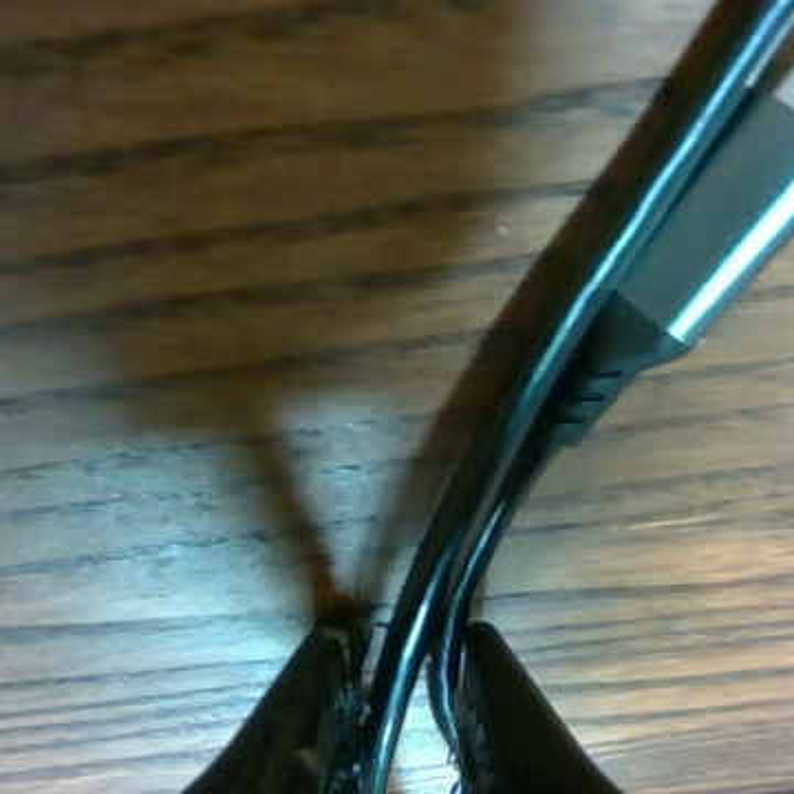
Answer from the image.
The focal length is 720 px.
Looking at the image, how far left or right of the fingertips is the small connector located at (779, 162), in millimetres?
right: 32 mm

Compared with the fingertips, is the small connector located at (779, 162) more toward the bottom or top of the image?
top

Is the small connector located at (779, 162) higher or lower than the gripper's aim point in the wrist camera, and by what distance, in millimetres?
up: 64 mm

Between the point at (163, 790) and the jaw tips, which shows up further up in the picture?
the jaw tips

